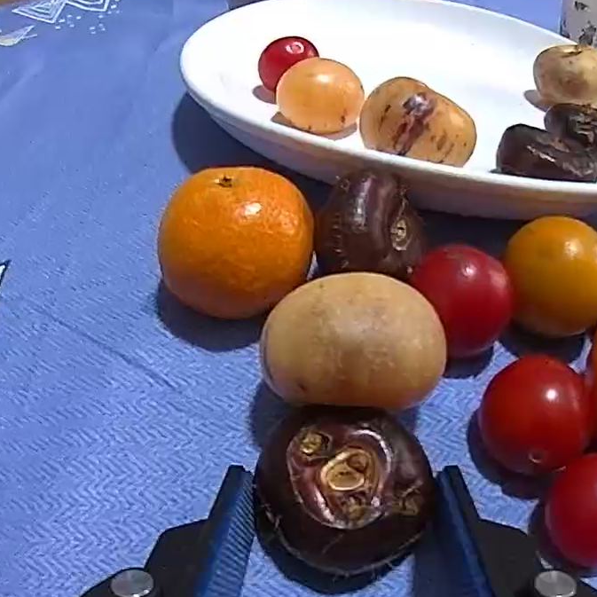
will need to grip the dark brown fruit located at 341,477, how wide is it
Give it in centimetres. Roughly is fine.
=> The estimated width of the dark brown fruit located at 341,477 is 4cm.
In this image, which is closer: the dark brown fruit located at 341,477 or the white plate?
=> In the comparison between the dark brown fruit located at 341,477 and the white plate, the closer to the camera is the dark brown fruit.
